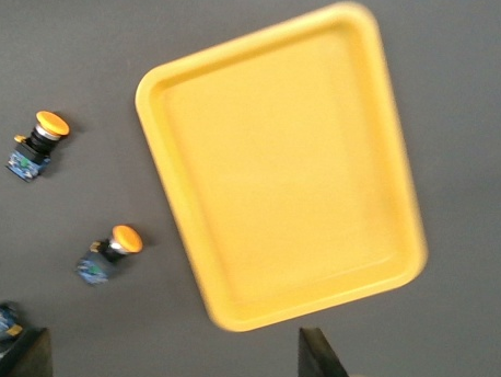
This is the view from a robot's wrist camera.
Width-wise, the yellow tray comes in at 11 inches.
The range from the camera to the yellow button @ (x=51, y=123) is 19 inches.
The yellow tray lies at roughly 19 inches from the camera.
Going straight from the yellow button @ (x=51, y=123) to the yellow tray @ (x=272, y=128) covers 10 inches.
